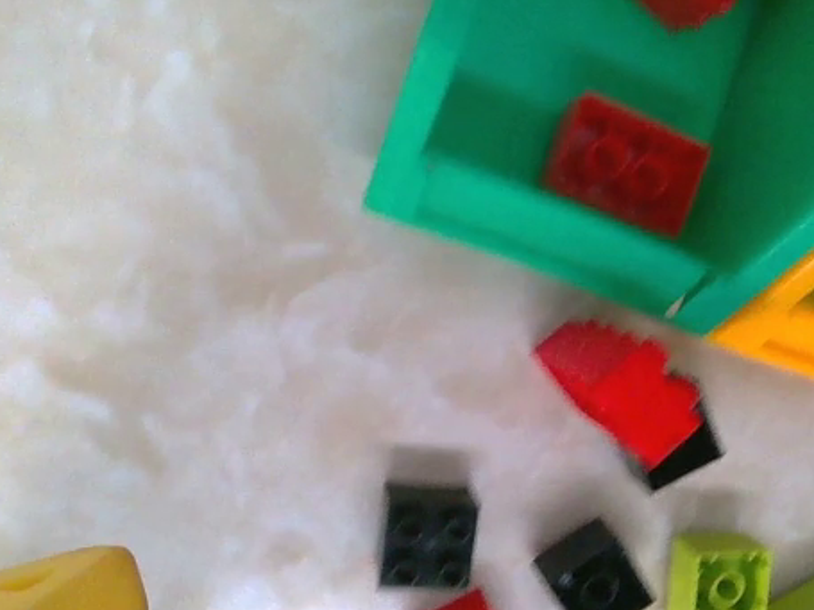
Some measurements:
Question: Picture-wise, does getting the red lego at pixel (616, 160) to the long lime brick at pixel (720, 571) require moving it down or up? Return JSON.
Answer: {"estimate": "down"}

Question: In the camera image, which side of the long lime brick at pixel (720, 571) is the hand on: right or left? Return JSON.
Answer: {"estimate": "left"}

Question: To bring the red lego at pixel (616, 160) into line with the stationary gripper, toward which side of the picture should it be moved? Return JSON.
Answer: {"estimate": "left"}

